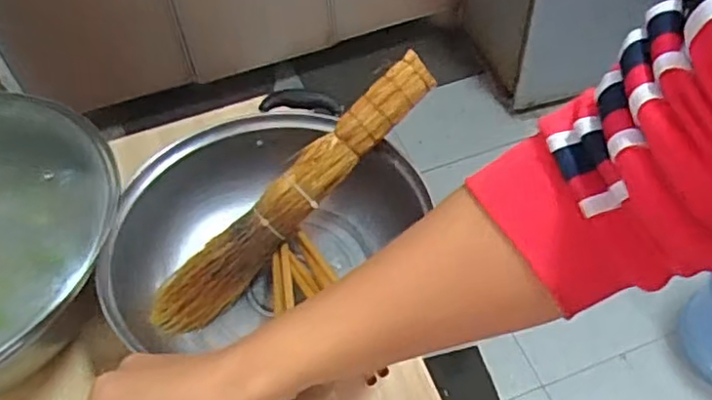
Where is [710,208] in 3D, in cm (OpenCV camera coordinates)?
(13.2, 0.3, 24.1)

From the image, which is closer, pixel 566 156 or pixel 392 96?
pixel 566 156

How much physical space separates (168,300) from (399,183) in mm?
228

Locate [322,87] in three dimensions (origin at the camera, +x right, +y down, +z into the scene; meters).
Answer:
(-0.093, -0.311, 1.781)

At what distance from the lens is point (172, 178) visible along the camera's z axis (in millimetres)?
611

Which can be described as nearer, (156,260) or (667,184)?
(667,184)

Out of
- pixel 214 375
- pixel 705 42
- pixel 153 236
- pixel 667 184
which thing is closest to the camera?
pixel 705 42

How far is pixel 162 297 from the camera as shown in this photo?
544 mm

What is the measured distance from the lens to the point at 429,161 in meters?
1.530

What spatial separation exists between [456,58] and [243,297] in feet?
4.272

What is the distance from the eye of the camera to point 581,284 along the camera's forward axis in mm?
292

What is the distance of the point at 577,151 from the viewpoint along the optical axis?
0.910 feet

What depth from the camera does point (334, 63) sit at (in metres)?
1.711

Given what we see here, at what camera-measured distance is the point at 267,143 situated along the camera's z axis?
2.001ft

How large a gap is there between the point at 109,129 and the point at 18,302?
108.8cm

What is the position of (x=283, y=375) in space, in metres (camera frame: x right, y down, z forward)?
(-0.034, 0.083, 0.306)

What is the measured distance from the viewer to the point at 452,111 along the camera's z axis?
160.1 cm

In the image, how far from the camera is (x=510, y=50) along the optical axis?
169.9 centimetres

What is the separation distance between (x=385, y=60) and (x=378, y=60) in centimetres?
2.4

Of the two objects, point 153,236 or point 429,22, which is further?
point 429,22

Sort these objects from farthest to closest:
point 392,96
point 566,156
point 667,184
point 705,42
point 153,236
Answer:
point 153,236, point 392,96, point 566,156, point 667,184, point 705,42

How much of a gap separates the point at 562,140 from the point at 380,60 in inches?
58.78

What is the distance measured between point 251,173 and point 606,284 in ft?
1.299
